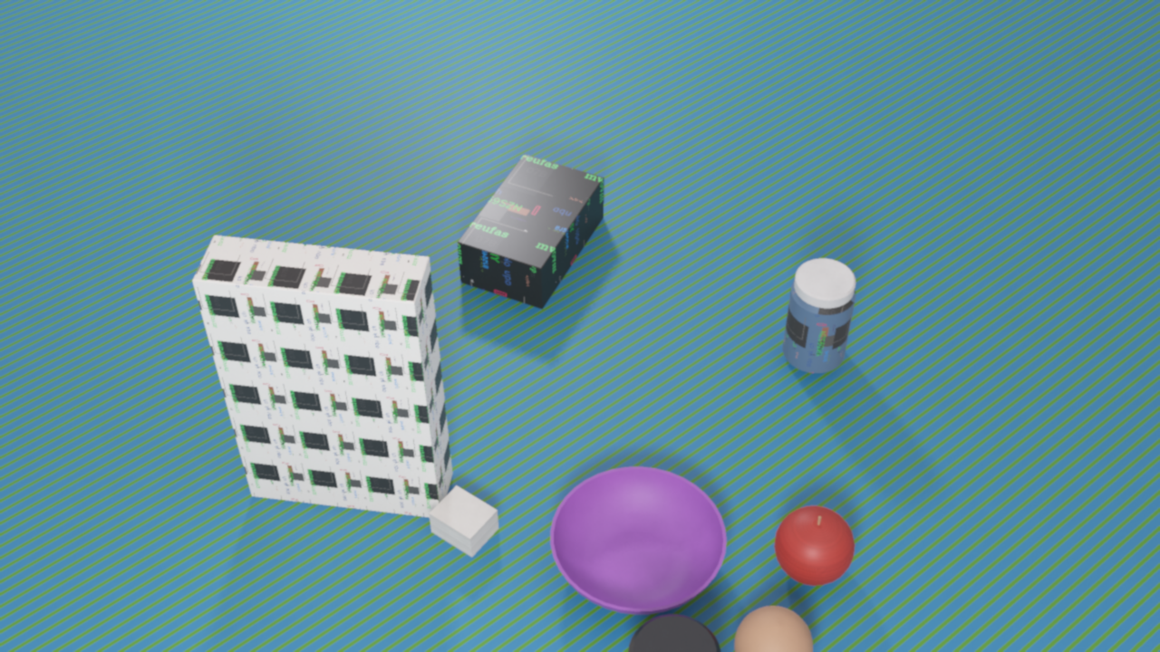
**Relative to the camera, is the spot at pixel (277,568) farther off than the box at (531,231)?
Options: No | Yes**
No

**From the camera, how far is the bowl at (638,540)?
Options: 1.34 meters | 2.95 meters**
1.34 meters

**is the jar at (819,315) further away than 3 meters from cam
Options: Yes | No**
No

